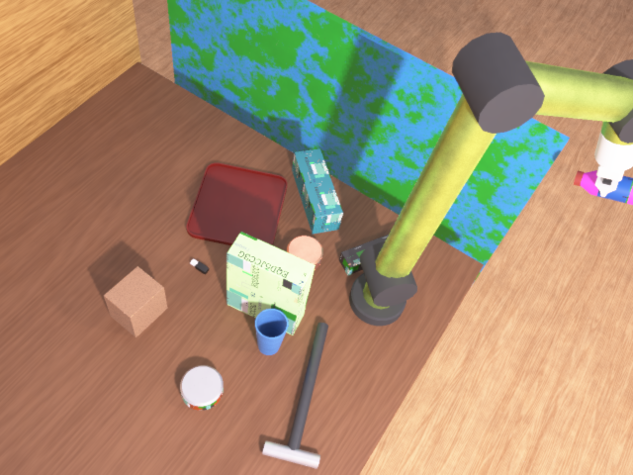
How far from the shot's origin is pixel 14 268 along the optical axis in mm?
1398

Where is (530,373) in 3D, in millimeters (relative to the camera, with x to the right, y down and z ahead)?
(726, 461, 2143)

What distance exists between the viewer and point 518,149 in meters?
1.454

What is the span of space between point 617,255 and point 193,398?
6.165ft

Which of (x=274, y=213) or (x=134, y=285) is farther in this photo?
(x=274, y=213)

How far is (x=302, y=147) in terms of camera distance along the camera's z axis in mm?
1906

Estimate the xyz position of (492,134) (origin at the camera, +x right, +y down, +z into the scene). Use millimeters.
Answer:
(265, -156, 955)

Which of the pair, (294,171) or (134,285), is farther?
(294,171)

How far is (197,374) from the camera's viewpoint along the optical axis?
128.0cm

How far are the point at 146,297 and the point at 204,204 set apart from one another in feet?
1.096

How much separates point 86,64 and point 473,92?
3.634ft

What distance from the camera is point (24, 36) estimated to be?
139.5cm

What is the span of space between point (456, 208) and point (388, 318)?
1.494ft

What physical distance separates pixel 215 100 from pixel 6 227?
2.552ft

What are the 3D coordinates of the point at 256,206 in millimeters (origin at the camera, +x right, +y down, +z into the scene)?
(-147, -77, 1563)

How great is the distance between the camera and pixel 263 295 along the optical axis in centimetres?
130.0

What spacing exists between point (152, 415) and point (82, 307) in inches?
11.42

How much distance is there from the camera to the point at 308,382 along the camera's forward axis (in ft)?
4.291

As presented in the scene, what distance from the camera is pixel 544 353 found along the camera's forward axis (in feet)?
7.187

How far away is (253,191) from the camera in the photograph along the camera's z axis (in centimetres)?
158.6
